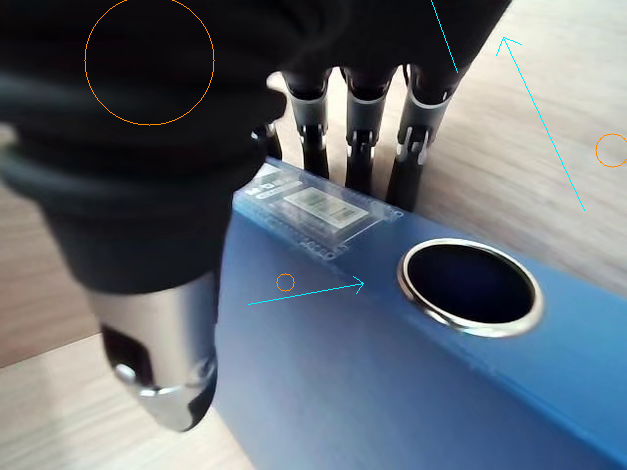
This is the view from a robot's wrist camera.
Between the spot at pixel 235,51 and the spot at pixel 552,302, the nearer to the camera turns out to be the spot at pixel 235,51.
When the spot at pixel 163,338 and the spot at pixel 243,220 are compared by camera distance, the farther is the spot at pixel 243,220.
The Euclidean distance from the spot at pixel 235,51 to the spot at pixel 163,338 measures 6.7 cm.
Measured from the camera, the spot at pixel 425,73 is 9.6 cm away.
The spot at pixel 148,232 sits 6.2 cm from the camera.
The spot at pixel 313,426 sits 14.6 cm from the camera.
